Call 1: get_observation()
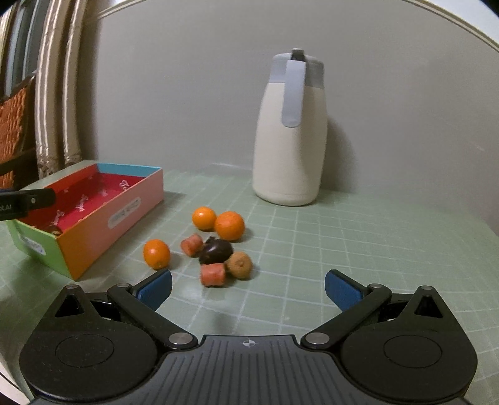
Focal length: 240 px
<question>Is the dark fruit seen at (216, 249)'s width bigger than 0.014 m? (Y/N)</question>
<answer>Y</answer>
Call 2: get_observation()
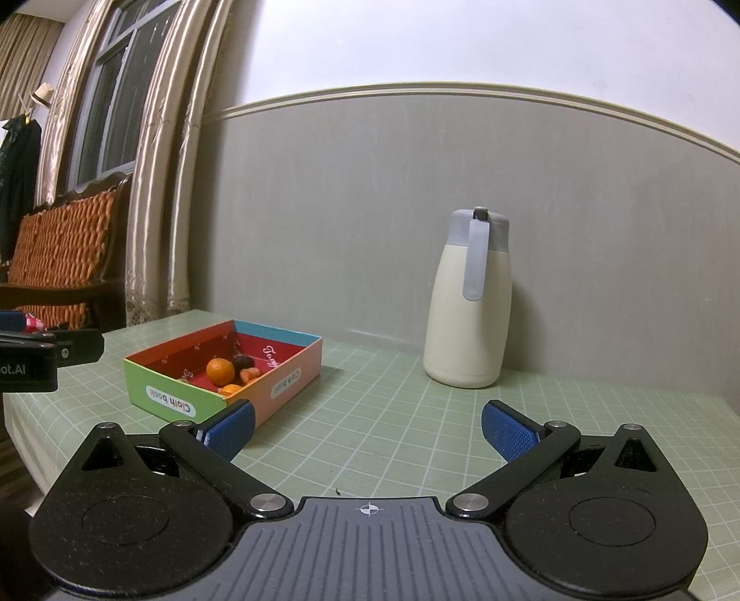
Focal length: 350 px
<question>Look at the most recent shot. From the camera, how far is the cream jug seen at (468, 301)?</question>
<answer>I'd say 0.480 m.</answer>
